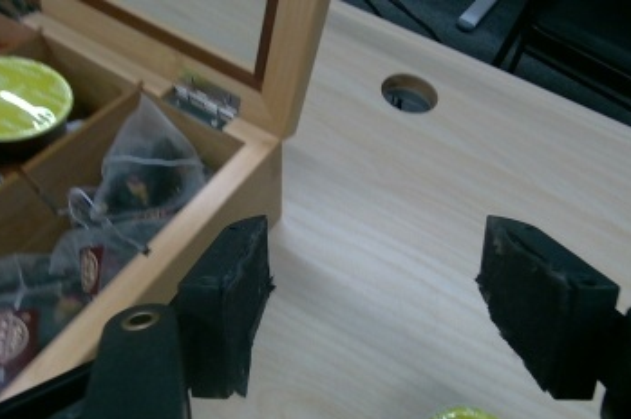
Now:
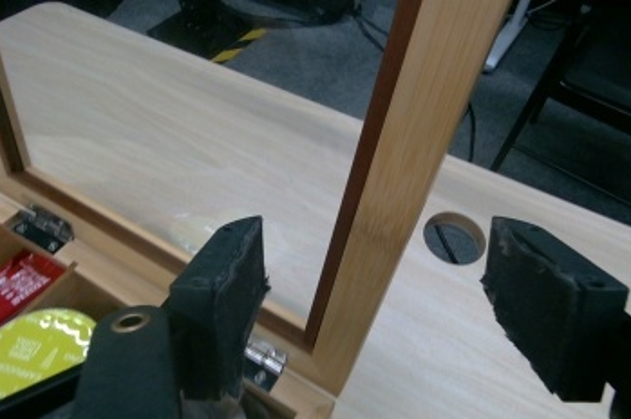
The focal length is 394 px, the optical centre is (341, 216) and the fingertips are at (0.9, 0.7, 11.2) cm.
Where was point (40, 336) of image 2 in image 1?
[7, 74]
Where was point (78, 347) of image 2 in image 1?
[44, 87]
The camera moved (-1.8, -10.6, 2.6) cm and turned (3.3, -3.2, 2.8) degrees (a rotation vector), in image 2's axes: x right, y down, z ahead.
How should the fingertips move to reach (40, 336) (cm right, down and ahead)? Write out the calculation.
In image 1: (7, 74)
Lens distortion: small
Without the rotation = (7, 74) rotated by (-3.3, 3.2, -2.8) degrees = (43, 120)
Parallax in y = 120 - 336 = -216 px
Pixels from centre = 120 - 216 = -96 px
Depth = (focal length · move down - pixels from centre · move ahead) / parallax = (394 · (-10.6) - (-96) · 2.6) / (-216) = (-4176.4 - (-249.6)) / (-216) = -3926.8 / (-216) = 18.2 cm
Right of the camera = (x - centre x) · depth / focal length = (40 - 341) · 18.2 / 394 = -13.9 cm
Down from the camera = (y - centre y) · depth / focal length = (336 - 216) · 18.2 / 394 = 5.5 cm
From the fingertips = (right, down, depth) - fingertips = (-13.9, 5.5, 18.2) - (0.9, 0.7, 11.2) = (-14.8, 4.8, 7.0) cm
Between the fingers? no
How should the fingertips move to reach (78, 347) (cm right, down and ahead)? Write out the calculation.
In image 1: (44, 87)
Lens distortion: small
Without the rotation = (44, 87) rotated by (-3.3, 3.2, -2.8) degrees = (76, 129)
Parallax in y = 129 - 347 = -218 px
Pixels from centre = 129 - 216 = -87 px
Depth = (focal length · move down - pixels from centre · move ahead) / parallax = (394 · (-10.6) - (-87) · 2.6) / (-218) = (-4176.4 - (-226.2)) / (-218) = -3950.2 / (-218) = 18.1 cm
Right of the camera = (x - centre x) · depth / focal length = (78 - 341) · 18.1 / 394 = -12.1 cm
Down from the camera = (y - centre y) · depth / focal length = (347 - 216) · 18.1 / 394 = 6.0 cm
From the fingertips = (right, down, depth) - fingertips = (-12.1, 6.0, 18.1) - (0.9, 0.7, 11.2) = (-13.0, 5.3, 6.9) cm
Between the fingers? no
